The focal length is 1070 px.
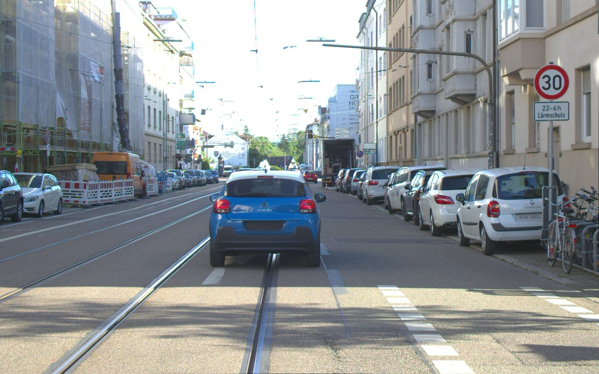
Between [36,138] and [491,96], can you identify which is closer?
[491,96]

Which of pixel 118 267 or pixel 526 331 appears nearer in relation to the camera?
pixel 526 331

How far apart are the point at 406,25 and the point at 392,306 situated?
61136mm

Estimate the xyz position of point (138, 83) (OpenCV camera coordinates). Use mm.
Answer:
(-10633, -6629, 71314)

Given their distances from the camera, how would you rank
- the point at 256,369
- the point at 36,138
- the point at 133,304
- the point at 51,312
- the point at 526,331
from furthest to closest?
the point at 36,138, the point at 133,304, the point at 51,312, the point at 526,331, the point at 256,369

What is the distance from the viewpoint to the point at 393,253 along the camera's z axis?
18.8 m

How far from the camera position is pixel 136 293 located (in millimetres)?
12646

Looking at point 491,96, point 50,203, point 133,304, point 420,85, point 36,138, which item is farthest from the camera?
point 420,85

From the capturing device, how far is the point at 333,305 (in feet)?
38.1

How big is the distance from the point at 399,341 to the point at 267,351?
117cm

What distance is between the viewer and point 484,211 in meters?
20.1

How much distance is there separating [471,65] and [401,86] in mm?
36637

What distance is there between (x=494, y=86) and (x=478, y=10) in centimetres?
356

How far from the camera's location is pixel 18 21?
4390cm

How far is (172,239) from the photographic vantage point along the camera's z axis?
21.7m

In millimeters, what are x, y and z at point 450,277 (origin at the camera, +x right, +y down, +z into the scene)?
(2093, 1291, 14675)

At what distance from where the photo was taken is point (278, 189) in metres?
15.6

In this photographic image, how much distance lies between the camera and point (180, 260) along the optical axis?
1701 cm

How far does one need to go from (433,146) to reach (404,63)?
16367 millimetres

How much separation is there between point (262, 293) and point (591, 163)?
16.1 metres

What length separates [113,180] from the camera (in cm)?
4844

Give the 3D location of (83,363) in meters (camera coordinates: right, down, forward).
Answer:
(-1.69, 1.41, 8.41)

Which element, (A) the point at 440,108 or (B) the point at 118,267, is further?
(A) the point at 440,108
